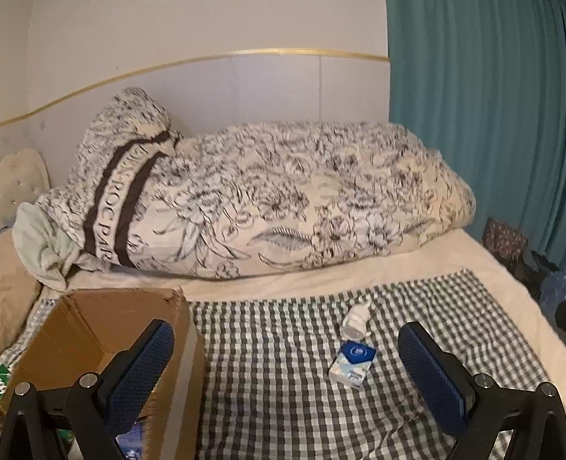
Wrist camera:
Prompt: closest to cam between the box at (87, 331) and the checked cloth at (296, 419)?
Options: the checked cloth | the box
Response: the checked cloth

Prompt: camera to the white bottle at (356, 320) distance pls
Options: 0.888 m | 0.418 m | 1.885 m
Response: 0.418 m

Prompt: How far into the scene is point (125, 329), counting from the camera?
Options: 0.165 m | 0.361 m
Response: 0.361 m

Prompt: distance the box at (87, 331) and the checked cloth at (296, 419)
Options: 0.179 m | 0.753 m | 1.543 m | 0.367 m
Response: 0.367 m

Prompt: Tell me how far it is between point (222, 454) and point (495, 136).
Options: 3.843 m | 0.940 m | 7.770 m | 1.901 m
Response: 1.901 m

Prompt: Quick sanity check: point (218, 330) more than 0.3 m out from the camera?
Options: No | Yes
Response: Yes

